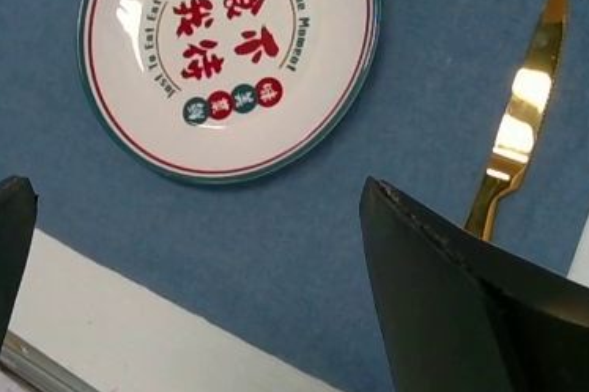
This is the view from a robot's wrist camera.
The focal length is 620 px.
Robot, how far forward along the gripper's pointing direction is the plate near (x=230, y=24) from your fingertips?
Options: 10.9 cm | 43.0 cm | 5.5 cm | 21.7 cm
Answer:
21.7 cm
Is the knife near (x=518, y=115) left or right of the gripper, and by how much?
Options: left: 16.3 cm | right: 16.3 cm
Answer:
right: 16.3 cm
Determine if the end effector, advanced 5 cm along its pointing direction, would still be short of the knife near (x=518, y=115).
Options: No | Yes
Answer:
Yes
how much do we shift the wrist sideways to center the fingers on the plate near (x=230, y=24)
Answer:
Right: 1.0 cm
